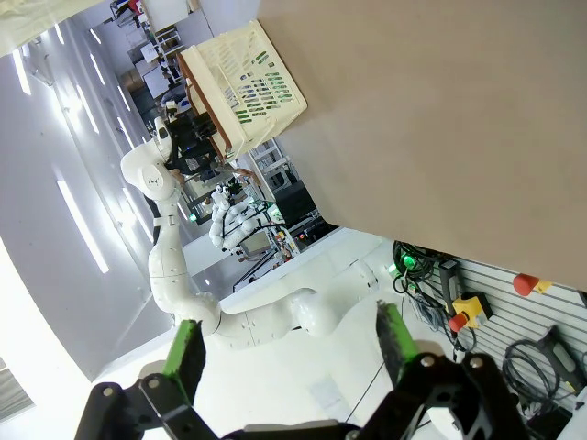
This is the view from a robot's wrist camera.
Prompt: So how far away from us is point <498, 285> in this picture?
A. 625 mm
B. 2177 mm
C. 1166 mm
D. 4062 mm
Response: A

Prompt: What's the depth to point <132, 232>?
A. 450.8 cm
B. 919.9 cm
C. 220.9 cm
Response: A

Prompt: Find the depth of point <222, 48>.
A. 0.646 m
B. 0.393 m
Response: A

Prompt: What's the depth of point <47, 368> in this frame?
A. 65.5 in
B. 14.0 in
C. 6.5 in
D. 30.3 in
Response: A

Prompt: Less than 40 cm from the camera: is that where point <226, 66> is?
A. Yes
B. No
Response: B

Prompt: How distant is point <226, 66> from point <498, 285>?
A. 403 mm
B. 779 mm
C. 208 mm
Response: B

